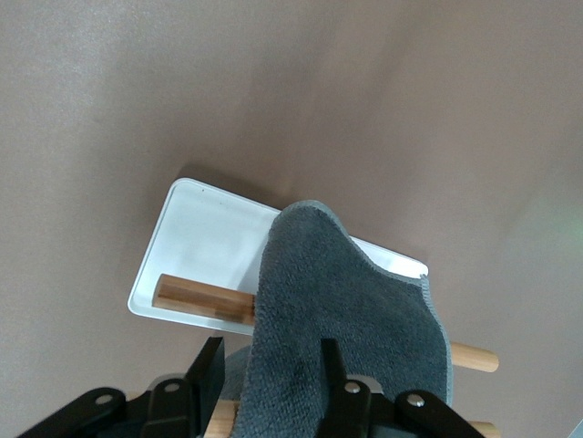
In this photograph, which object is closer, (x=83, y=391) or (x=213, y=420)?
(x=213, y=420)

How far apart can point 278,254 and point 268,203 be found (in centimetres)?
9.2

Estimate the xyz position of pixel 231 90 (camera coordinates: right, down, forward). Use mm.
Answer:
(-41, -86, 230)

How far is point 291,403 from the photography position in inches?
6.04

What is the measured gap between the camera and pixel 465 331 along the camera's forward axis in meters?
0.404

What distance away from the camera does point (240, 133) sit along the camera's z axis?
0.242 meters

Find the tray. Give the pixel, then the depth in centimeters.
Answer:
(201,237), 25.5 centimeters

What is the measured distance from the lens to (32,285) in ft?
0.769

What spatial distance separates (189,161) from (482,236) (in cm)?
29.2

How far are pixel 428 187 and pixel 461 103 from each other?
0.073 meters

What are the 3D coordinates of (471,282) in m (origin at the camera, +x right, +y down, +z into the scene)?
(0.190, 0.064, 0.376)

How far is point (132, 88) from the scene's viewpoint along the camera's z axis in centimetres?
21.2

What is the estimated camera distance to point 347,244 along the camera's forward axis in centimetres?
21.6

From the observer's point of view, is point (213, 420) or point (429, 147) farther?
point (429, 147)

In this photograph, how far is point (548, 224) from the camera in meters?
0.383

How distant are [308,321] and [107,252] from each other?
15.6 centimetres

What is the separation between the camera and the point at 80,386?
0.272 metres

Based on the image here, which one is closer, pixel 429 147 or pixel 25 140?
pixel 25 140
